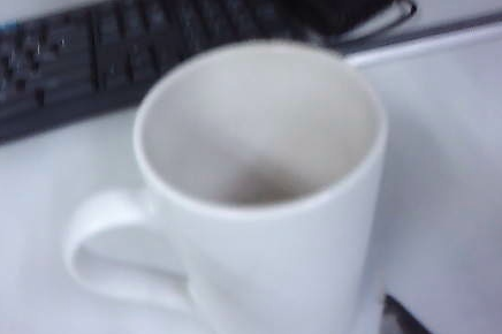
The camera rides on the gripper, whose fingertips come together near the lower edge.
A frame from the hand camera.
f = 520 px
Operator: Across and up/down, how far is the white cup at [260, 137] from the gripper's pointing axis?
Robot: Right 22 mm and down 39 mm.
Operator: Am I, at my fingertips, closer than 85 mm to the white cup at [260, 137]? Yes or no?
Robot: No.
